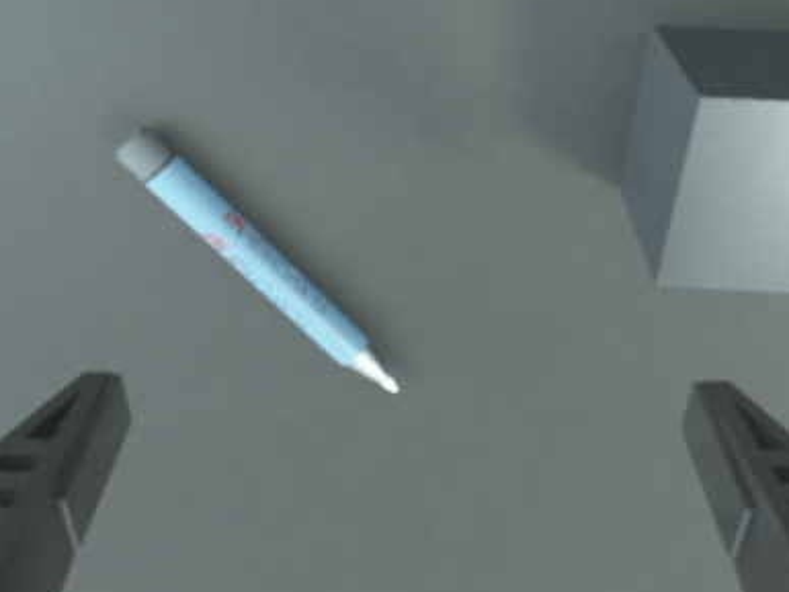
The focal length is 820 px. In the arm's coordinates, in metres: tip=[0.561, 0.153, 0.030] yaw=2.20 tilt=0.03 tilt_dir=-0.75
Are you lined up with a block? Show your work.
Block: pixel (765, 158)
Where the gripper would land: (416, 226)
Error right in the picture ≈ 0.059 m
Error up in the picture ≈ 0.037 m
Picture right, in the arm's axes = (cos(yaw), sin(yaw)) = (cos(2.20), sin(2.20)) = (-0.589, 0.808)
Picture up, in the arm's axes = (-sin(yaw), cos(yaw)) = (-0.808, -0.589)
Move = error right × picture right + error up × picture up = 0.059 × (-0.589, 0.808) + 0.037 × (-0.808, -0.589) = (-0.065, 0.026) m
New position = tip + move = (0.561, 0.153) + (-0.065, 0.026) = (0.496, 0.179) m
Distance to move = √((-0.065)² + 0.026²) = 0.070 m
Lined up (within 0.02 m)? 0.070 ≥ 0.02, so no
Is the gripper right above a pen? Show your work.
Pen: pixel (248, 250)
Where the gripper would land: (416, 226)
Error right in the picture ≈ -0.038 m
Error up in the picture ≈ -0.002 m
Picture right, in the arm's axes = (cos(yaw), sin(yaw)) = (cos(2.20), sin(2.20)) = (-0.589, 0.808)
Picture up, in the arm's axes = (-sin(yaw), cos(yaw)) = (-0.808, -0.589)
Move = error right × picture right + error up × picture up = -0.038 × (-0.589, 0.808) + (-0.002) × (-0.808, -0.589) = (0.024, -0.030) m
New position = tip + move = (0.561, 0.153) + (0.024, -0.030) = (0.585, 0.123) m
Distance to move = √(0.024² + (-0.030)²) = 0.038 m
Lined up (within 0.02 m)? 0.038 ≥ 0.02, so no
